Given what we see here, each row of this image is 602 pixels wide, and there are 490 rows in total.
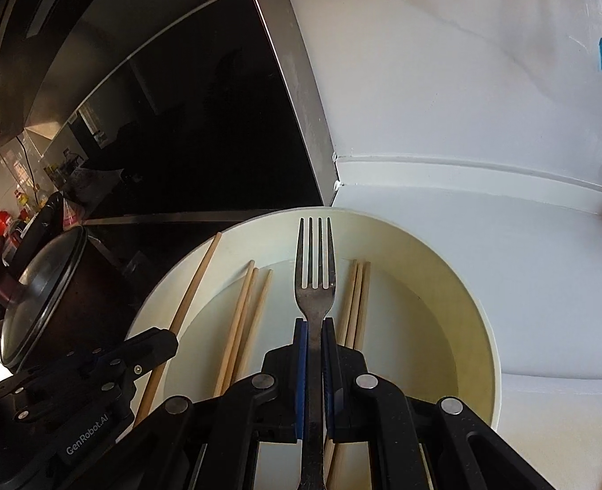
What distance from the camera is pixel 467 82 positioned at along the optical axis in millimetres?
225

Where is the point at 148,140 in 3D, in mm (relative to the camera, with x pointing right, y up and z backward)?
(-236, 165, -355)

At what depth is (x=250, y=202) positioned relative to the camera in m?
0.385

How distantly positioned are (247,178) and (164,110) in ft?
0.503

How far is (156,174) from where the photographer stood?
41.4cm

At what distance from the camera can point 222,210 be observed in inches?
16.58

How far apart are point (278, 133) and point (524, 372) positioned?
0.335 meters

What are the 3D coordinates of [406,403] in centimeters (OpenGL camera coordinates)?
(2.8, -4.2, -6.0)

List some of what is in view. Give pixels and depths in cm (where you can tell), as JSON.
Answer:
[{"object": "metal fork", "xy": [315, 302], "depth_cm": 13.7}, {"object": "lidded dark pot", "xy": [45, 300]}]

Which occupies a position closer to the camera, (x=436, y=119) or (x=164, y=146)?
(x=436, y=119)

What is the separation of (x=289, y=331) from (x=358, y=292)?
0.068 m

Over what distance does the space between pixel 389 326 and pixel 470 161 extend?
0.811ft

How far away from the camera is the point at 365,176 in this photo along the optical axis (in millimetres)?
369

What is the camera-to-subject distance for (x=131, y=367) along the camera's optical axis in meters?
0.113

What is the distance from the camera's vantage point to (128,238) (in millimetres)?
505

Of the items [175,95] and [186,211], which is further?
[186,211]

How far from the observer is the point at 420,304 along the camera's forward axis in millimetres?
208

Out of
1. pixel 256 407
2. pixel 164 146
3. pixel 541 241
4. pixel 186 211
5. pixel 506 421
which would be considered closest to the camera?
pixel 256 407
